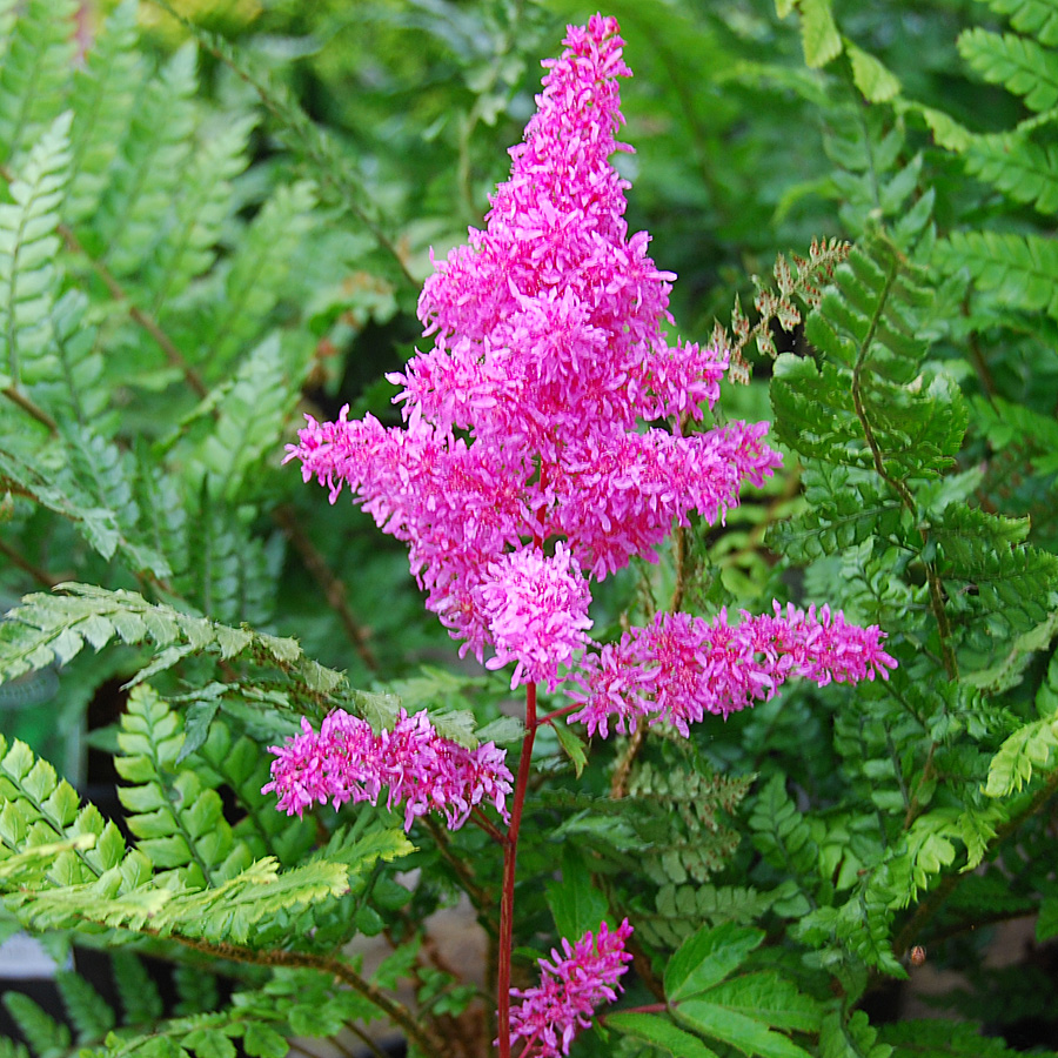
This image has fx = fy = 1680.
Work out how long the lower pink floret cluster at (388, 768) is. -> 1.8 inches.
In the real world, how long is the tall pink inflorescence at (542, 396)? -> 5.0 inches.
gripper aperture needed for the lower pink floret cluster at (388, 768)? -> 0.9 inches.
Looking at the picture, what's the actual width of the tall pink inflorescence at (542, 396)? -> 3.4 inches.
